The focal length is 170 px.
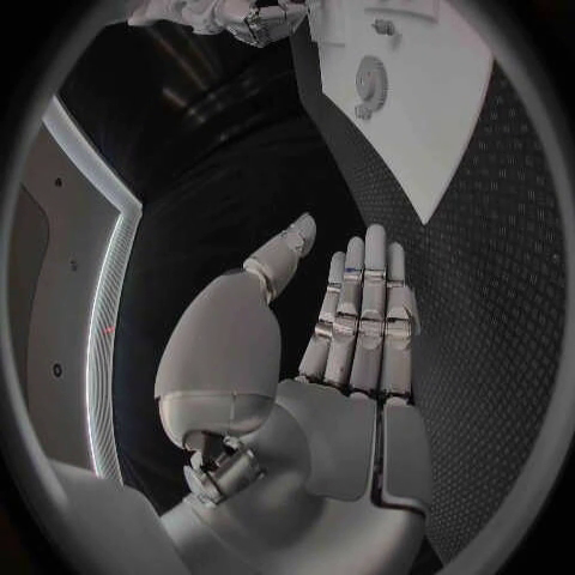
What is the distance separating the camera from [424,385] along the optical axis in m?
0.174

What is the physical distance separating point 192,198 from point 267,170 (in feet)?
1.443

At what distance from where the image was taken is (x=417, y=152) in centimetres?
11.2

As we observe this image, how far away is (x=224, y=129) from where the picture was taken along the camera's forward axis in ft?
2.433

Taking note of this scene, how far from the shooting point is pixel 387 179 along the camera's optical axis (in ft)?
0.591

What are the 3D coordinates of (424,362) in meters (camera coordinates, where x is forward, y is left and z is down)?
(0.174, -0.187, 0.083)

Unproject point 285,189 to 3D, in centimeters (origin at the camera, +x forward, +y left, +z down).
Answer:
(59.4, 1.8, -30.5)

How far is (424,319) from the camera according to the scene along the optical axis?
0.551 feet

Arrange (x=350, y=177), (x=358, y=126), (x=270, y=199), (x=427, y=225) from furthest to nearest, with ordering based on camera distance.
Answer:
(x=270, y=199)
(x=350, y=177)
(x=358, y=126)
(x=427, y=225)

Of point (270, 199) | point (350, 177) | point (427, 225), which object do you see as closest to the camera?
point (427, 225)

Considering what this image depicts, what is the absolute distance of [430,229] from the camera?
0.133 metres

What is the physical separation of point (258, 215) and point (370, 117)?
1.644 ft

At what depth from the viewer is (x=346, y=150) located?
0.840 feet

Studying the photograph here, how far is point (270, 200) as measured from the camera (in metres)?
0.600

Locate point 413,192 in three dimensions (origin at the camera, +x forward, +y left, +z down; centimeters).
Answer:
(13.5, -13.3, -8.2)

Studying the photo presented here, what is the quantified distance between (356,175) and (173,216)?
3.025ft

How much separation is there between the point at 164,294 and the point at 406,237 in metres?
0.829

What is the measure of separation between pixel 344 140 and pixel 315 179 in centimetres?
35.1

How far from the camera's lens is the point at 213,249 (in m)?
0.609

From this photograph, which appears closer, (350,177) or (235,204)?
(350,177)

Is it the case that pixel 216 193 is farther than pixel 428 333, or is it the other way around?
pixel 216 193

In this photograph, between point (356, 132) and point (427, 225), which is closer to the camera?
point (427, 225)

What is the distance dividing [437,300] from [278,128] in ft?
2.945
